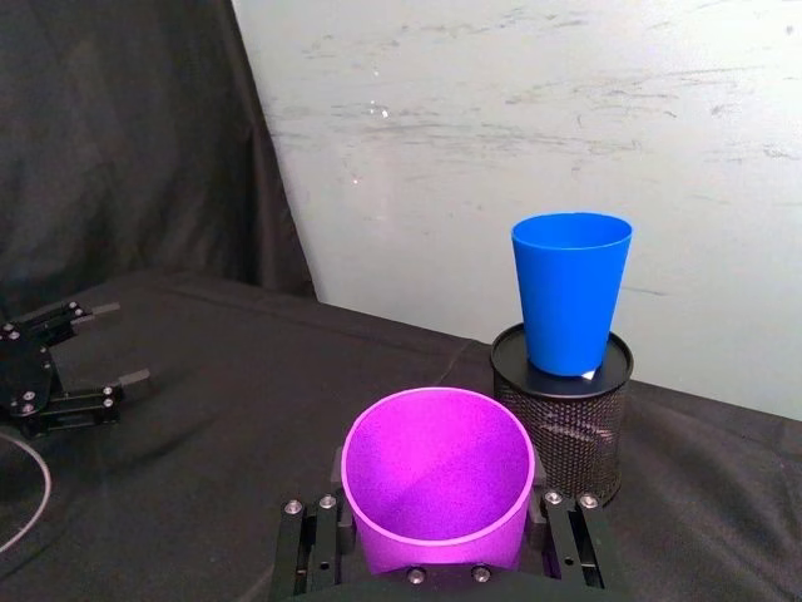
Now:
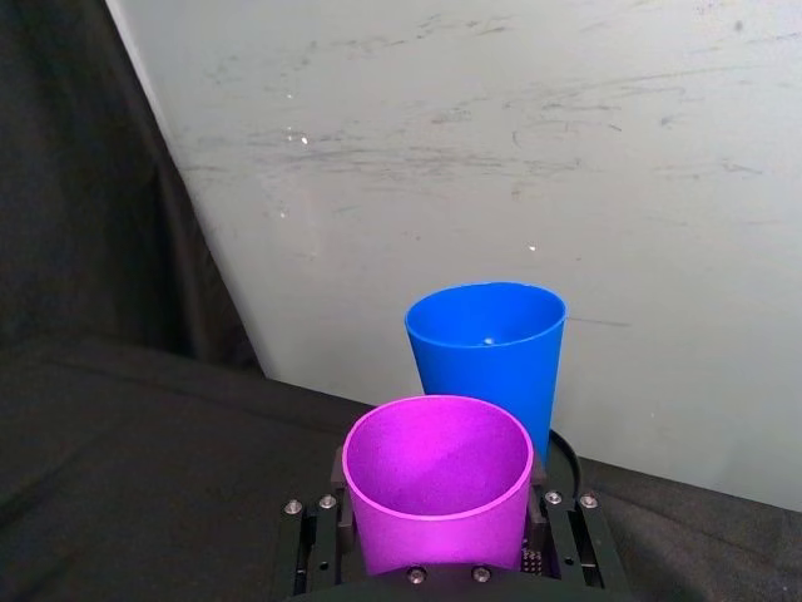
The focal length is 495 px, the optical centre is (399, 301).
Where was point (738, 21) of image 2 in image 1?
[789, 26]
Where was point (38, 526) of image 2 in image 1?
[178, 398]
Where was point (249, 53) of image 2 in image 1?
[344, 33]
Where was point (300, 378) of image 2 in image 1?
hidden
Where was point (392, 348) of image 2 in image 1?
[445, 308]
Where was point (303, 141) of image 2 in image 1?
[384, 114]
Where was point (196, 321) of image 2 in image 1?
[267, 273]
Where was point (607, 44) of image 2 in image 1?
[671, 40]
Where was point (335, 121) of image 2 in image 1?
[416, 97]
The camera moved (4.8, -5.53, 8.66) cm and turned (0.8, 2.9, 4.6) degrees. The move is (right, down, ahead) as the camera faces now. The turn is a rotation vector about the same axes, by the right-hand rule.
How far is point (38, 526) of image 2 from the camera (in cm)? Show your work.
Same point in image 1: (178, 398)
Lens distortion: small
Without the rotation = (178, 398) rotated by (-0.8, -2.9, -4.6) degrees = (156, 427)
Disparity in x = 156 − 38 = 118 px
Pixels from centre = 156 − 399 = -243 px
Depth = (focal length × move right − pixels from centre × move ahead) ÷ disparity = (495 × 4.8 − (-243) × 8.66) ÷ 118 = (2376 − (-2104.38)) ÷ 118 = 4480.38 ÷ 118 = 38.0 cm
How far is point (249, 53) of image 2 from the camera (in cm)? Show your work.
Same point in image 1: (344, 33)
Lens distortion: small
Without the rotation = (344, 33) rotated by (-0.8, -2.9, -4.6) degrees = (298, 46)
Disparity in x = 298 − 249 = 49 px
Pixels from centre = 298 − 399 = -101 px
Depth = (focal length × move right − pixels from centre × move ahead) ÷ disparity = (495 × 4.8 − (-101) × 8.66) ÷ 49 = (2376 − (-874.66)) ÷ 49 = 3250.66 ÷ 49 = 66.3 cm
